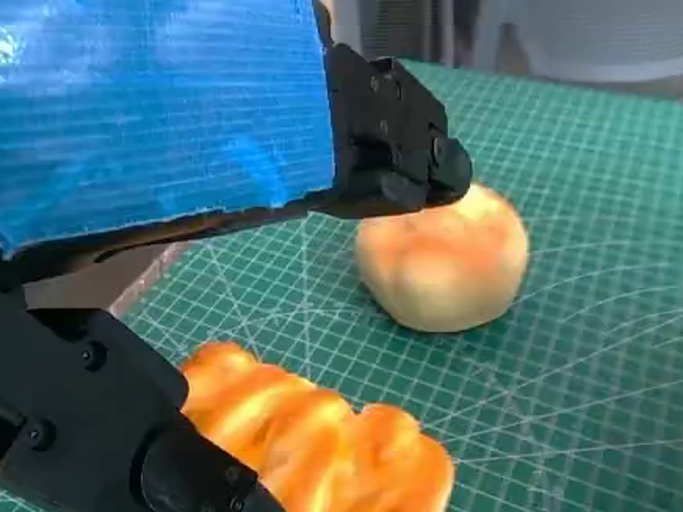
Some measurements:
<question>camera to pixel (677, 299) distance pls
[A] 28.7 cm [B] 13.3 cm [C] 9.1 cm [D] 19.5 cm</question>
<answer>[A]</answer>
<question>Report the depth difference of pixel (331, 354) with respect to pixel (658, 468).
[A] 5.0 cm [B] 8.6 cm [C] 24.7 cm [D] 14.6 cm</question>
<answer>[A]</answer>
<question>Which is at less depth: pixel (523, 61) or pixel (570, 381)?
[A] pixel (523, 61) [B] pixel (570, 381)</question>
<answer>[B]</answer>
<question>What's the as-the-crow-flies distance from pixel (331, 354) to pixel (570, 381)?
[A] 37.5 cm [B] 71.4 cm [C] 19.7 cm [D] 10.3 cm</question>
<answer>[D]</answer>
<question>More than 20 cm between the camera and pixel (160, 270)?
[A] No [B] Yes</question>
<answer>[B]</answer>
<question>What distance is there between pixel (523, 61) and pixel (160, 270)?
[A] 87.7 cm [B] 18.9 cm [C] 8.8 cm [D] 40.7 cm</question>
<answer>[A]</answer>
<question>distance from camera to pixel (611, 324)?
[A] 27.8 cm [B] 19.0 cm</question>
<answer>[A]</answer>
